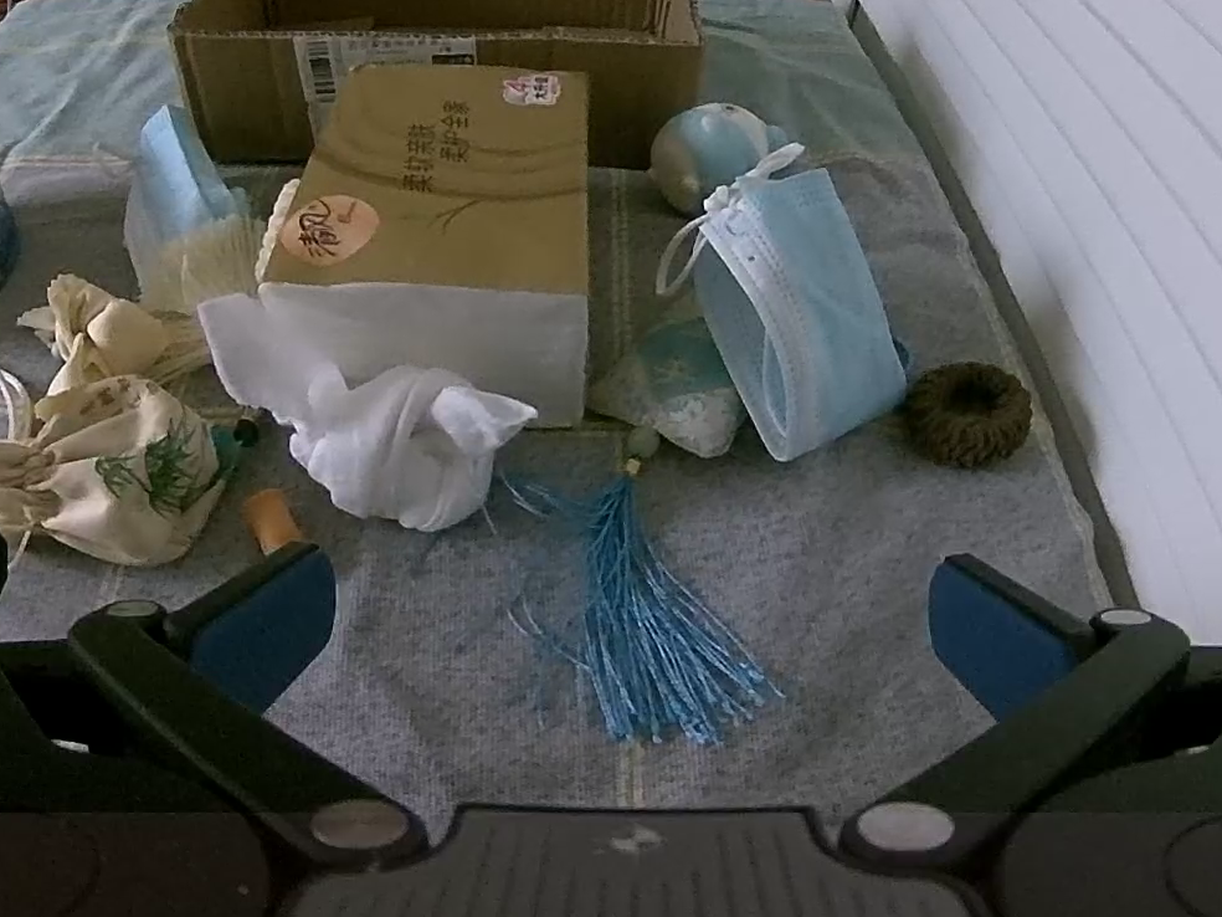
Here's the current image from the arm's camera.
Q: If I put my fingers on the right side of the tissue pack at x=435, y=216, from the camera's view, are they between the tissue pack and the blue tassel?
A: yes
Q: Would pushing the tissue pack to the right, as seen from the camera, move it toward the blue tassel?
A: yes
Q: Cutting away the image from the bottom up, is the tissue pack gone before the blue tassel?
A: no
